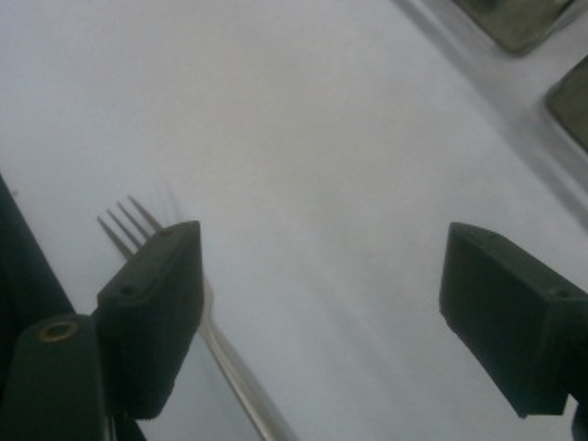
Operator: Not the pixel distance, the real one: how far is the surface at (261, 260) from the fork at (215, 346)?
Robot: approx 4.5 centimetres
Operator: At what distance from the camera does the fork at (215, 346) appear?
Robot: Its depth is about 18.3 centimetres.
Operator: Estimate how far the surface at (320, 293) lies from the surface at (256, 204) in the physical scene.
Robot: Looks like 5.2 centimetres.
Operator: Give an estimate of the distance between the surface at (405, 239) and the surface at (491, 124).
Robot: Around 7.3 centimetres.
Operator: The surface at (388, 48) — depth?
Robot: Maybe 20.9 centimetres.
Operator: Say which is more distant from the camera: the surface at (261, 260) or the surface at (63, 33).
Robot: Looks like the surface at (63, 33).
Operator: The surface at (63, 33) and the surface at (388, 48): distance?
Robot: About 18.0 centimetres.
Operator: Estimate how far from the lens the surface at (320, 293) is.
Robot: It's 18.6 centimetres away.
